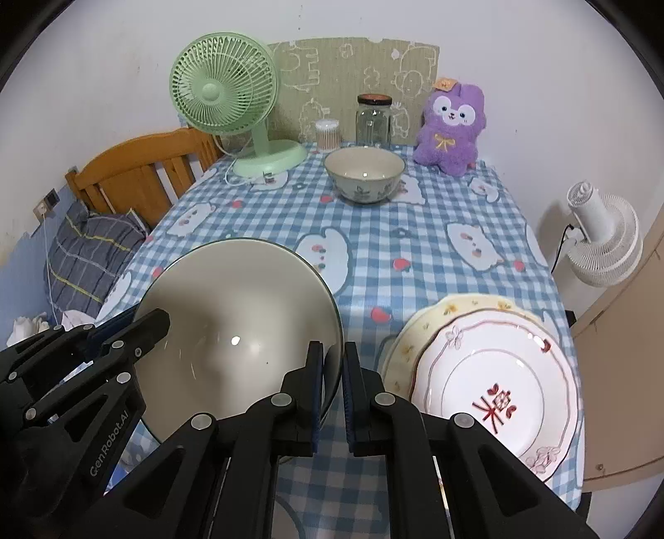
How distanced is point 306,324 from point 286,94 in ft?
1.943

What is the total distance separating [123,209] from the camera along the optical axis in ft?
2.618

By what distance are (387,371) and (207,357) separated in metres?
0.139

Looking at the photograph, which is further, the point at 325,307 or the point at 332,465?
the point at 332,465

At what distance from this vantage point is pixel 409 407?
7.2cm

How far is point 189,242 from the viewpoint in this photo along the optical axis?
37.1 centimetres

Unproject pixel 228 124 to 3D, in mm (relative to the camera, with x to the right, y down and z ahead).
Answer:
(-183, -290, 368)

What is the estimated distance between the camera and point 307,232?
1.197 feet

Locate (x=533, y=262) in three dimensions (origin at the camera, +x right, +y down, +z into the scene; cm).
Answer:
(32.1, -3.5, 30.8)

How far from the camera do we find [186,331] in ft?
0.500

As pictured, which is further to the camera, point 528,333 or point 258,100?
point 258,100

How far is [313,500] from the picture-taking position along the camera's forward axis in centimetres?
16.2

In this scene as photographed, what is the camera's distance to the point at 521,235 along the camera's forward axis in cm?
33.7

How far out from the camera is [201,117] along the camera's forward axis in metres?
0.347

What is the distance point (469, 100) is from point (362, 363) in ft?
1.762

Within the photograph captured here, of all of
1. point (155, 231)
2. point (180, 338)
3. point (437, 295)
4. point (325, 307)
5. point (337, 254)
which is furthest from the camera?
point (155, 231)

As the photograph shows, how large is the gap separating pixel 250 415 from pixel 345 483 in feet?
0.564
